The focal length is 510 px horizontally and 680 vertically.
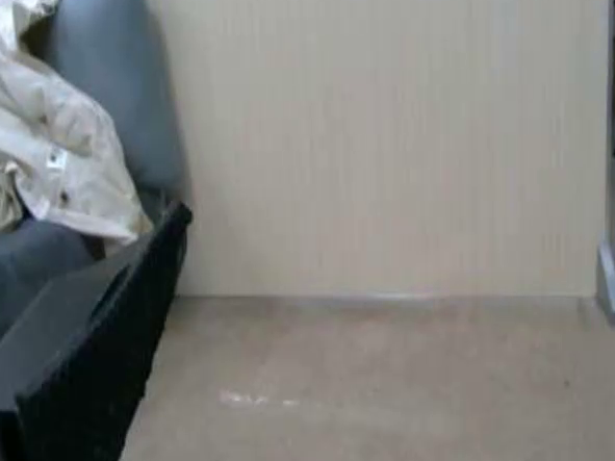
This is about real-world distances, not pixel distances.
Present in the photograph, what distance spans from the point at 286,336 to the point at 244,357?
114 millimetres

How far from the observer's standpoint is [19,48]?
1281mm

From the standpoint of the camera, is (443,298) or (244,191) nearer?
(443,298)

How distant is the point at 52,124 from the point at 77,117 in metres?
0.057

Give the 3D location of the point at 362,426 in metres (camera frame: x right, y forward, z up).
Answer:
(0.103, 0.924, -0.270)

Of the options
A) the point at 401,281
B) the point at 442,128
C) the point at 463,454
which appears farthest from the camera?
the point at 401,281

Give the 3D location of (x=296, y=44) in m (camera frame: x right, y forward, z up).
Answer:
(-0.025, 1.310, 0.355)

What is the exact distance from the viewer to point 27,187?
119.4cm

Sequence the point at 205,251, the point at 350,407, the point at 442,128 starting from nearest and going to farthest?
the point at 350,407
the point at 442,128
the point at 205,251

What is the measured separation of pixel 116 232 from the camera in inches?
48.00

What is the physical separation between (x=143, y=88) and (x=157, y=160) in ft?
0.463

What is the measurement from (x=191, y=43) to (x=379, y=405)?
880 mm

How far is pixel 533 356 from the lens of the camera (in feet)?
3.351

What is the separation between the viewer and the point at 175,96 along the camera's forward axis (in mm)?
1446

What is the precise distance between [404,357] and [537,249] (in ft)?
1.362

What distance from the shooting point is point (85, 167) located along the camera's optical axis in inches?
48.52

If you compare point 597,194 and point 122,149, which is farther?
point 122,149

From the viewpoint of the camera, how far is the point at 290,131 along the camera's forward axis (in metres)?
1.358

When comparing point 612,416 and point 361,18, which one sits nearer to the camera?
point 612,416

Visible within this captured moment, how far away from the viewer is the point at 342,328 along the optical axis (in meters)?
1.249

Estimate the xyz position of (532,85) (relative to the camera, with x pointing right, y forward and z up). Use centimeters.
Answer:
(53.0, 114.4, 25.6)

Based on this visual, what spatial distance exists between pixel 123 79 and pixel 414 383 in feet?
3.003

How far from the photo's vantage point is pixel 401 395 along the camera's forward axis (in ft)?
3.212
